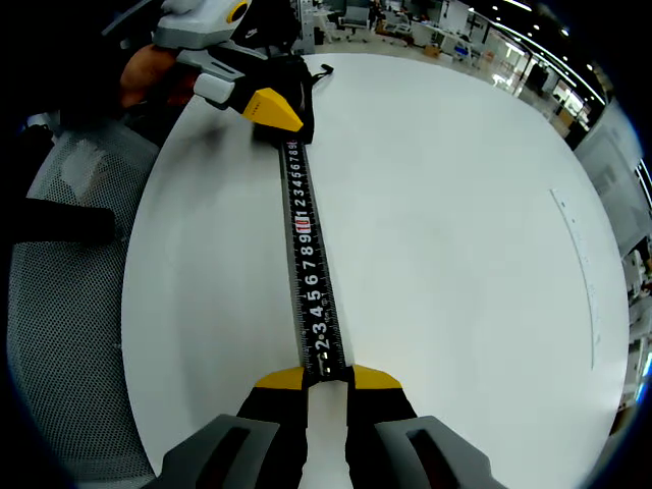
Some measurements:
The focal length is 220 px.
[request] Estimate the distance between the camera and pixel (463, 212). Use cm. No need to be exact.
[reply] 15 centimeters or so.
[request] From the camera, how far is pixel (334, 222)? Use cm. No need to be exact.
[reply] 15 centimeters from the camera.
[request] distance from camera to pixel (471, 266)? Use cm. No need to be exact.
[reply] Depth: 14 centimeters.
[request] what depth is pixel (163, 302) at
Use cm. No need to be exact.
[reply] That's 14 centimeters.
[request] how far pixel (163, 302) from pixel (471, 266)
Use cm. No need to be exact.
[reply] It's about 25 centimeters.
[request] Distance, pixel (228, 93) to pixel (493, 188)? Use cm. No need to be exact.
[reply] Around 26 centimeters.
[request] Estimate the distance that separates pixel (334, 222) and pixel (455, 216). Use cm. No need to be exact.
[reply] It's about 10 centimeters.
[request] I want to know how far pixel (493, 188) is from the camera. Use cm. No need to be exact.
[reply] Roughly 16 centimeters from the viewpoint.
